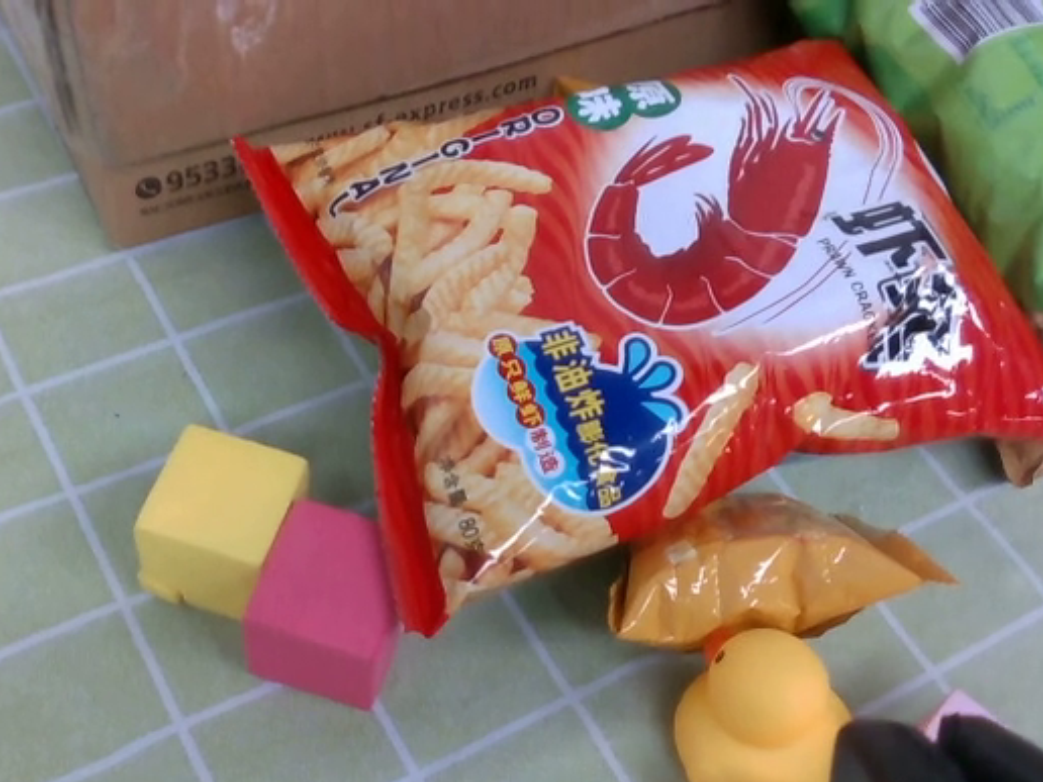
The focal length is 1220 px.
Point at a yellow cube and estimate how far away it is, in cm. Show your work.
Location: (223, 494)
Edge pixels: (170, 601), (255, 442)
Apparent size = sqrt((255 - 170)^2 + (601 - 442)^2) = 180 px
True size: about 5.2 cm
Distance = focal length * true size / apparent size = 1220 * 5.2 / 180 = 35.2 cm
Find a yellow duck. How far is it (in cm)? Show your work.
Location: (763, 716)
Edge pixels: (673, 732), (847, 710)
Apparent size = sqrt((847 - 673)^2 + (732 - 710)^2) = 175 px
True size: about 4.6 cm
Distance = focal length * true size / apparent size = 1220 * 4.6 / 175 = 32.1 cm
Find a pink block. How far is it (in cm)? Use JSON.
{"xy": [322, 627], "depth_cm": 30.7}
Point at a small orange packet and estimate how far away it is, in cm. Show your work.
Location: (759, 560)
Edge pixels: (616, 583), (919, 547)
Apparent size = sqrt((919 - 616)^2 + (583 - 547)^2) = 305 px
True size: about 8.3 cm
Distance = focal length * true size / apparent size = 1220 * 8.3 / 305 = 33.2 cm
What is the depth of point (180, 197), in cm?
40.4
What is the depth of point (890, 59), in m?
0.412
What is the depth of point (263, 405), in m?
0.387
